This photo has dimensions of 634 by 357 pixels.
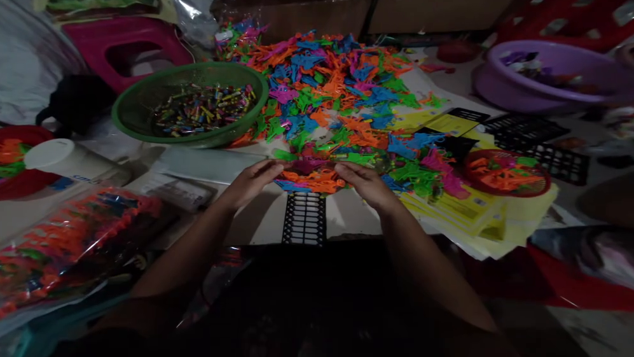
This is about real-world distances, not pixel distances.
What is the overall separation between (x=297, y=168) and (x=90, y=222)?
39.0 cm

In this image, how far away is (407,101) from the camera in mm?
619

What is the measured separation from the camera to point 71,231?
27.4cm

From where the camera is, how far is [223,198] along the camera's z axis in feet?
0.97

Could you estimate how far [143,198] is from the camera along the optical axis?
32.2cm

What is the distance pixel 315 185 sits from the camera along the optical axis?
0.37 metres

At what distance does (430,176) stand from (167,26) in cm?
86.4

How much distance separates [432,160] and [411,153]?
0.158 ft

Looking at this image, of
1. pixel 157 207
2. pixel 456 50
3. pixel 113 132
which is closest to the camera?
pixel 157 207

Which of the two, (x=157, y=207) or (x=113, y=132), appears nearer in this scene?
(x=157, y=207)

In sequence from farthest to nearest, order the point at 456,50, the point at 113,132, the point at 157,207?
the point at 456,50
the point at 113,132
the point at 157,207

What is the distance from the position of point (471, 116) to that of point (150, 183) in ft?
2.77

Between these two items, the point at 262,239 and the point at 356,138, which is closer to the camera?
the point at 262,239

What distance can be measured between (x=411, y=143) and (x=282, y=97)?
1.162 ft

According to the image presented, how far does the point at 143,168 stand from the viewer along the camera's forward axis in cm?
46.3

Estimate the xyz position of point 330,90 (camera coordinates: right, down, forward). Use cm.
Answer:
(3.7, -32.1, 53.4)

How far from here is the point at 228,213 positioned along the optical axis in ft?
1.01

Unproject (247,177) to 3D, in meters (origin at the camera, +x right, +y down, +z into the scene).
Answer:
(-0.112, -0.001, 0.312)

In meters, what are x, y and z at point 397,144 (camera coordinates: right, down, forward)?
(0.180, -0.106, 0.490)

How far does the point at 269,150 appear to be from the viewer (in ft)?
1.67

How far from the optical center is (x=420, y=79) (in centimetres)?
70.7

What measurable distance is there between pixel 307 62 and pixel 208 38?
0.56 meters

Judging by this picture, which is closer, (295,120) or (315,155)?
(315,155)
